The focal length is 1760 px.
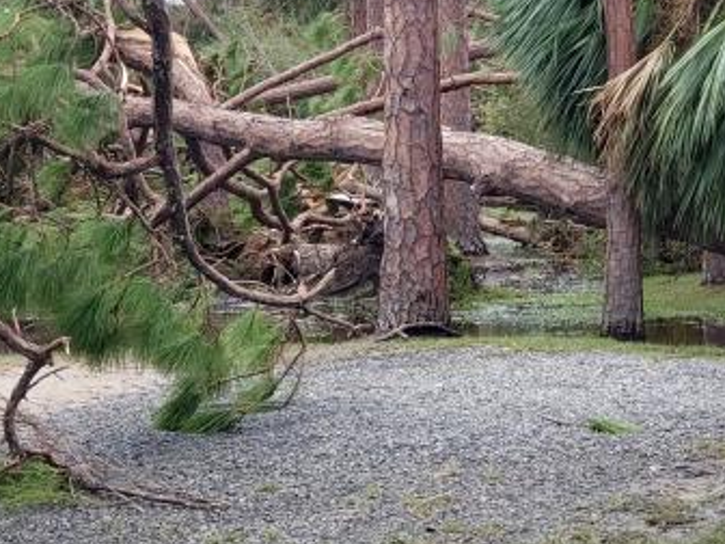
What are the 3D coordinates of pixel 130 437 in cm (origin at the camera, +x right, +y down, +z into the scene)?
(-119, 85, 909)

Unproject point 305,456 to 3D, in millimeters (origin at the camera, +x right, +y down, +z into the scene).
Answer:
(-270, 869, 8281)

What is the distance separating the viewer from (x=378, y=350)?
12368 millimetres

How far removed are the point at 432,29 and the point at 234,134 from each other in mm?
2478

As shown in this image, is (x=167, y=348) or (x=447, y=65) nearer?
(x=167, y=348)

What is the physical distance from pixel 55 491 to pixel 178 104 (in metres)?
8.13

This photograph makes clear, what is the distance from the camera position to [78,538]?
6.83 metres

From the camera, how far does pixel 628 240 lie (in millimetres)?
12803

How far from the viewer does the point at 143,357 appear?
829 cm

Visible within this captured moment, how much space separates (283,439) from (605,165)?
440 cm

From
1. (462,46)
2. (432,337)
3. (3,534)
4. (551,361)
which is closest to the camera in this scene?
(3,534)

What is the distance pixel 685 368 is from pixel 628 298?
2.08 metres

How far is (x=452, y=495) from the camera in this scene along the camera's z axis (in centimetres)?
743

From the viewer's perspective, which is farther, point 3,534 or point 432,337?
point 432,337

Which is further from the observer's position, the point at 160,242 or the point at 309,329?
the point at 309,329

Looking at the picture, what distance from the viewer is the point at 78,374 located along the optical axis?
11.7 meters

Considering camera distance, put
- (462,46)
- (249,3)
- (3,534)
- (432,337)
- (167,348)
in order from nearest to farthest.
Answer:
(3,534) → (167,348) → (432,337) → (462,46) → (249,3)

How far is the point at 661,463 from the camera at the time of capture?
26.4 feet

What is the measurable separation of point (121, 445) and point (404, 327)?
4612mm

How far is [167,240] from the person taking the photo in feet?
28.2

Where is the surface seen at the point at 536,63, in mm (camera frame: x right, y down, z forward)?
(1247, -1492, 12659)

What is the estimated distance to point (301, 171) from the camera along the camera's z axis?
55.9 feet

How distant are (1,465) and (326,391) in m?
2.71
